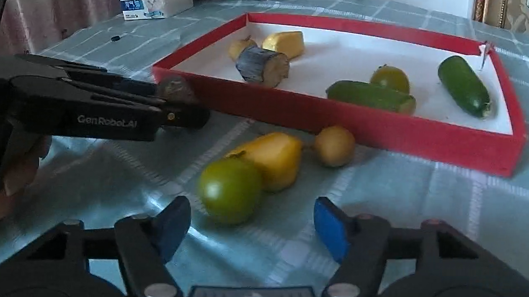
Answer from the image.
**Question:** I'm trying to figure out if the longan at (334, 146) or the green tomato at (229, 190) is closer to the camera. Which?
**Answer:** the green tomato

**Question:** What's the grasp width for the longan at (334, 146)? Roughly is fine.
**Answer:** roughly 3 cm

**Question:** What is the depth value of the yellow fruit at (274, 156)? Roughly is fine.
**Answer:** I'd say 18 cm.

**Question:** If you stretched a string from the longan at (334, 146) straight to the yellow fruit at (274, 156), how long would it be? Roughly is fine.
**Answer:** Around 4 cm, point to point.

